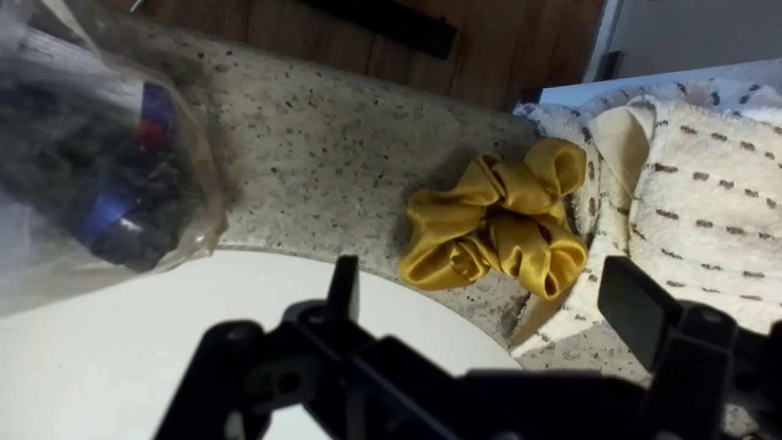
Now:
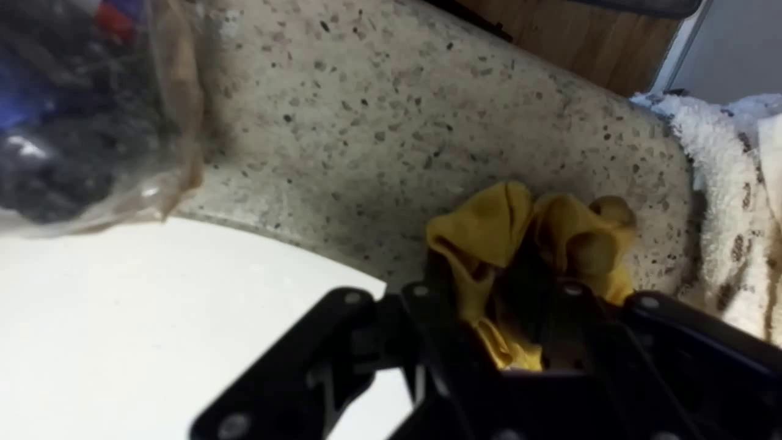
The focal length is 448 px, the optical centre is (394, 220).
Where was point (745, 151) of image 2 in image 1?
[586, 141]
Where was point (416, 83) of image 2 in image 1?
[357, 131]
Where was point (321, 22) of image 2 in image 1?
[286, 102]
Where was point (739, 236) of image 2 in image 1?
[591, 198]
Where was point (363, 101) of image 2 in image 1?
[323, 149]
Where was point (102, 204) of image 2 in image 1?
[173, 252]
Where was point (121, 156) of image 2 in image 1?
[184, 222]
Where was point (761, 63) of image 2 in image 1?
[681, 19]
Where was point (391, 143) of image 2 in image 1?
[347, 174]
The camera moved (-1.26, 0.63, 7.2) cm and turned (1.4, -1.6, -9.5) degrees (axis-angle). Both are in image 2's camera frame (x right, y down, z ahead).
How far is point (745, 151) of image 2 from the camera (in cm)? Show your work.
In image 1: (586, 141)
Lens distortion: small
Corrected for the turn = (586, 141) rotated by (-1.4, 1.6, 9.5) degrees = (610, 185)
Disparity in x = 610 - 745 = -135 px
Pixels from centre = 610 - 394 = 216 px
Depth = (focal length * move right - pixels from centre * move ahead) / disparity = (448 * (-1.26) - 216 * 7.2) / (-135) = (-564.48 - 1555.2) / (-135) = -2119.68 / (-135) = 15.7 cm
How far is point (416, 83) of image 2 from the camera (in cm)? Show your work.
In image 1: (357, 131)
Lens distortion: small
Corrected for the turn = (357, 131) rotated by (-1.4, 1.6, 9.5) degrees = (384, 139)
Disparity in y = 139 - 83 = 56 px
Pixels from centre = 139 - 220 = -81 px
Depth = (focal length * move down - pixels from centre * move ahead) / disparity = (448 * 0.63 - (-81) * 7.2) / 56 = (282.24 - (-583.2)) / 56 = 865.44 / 56 = 15.5 cm
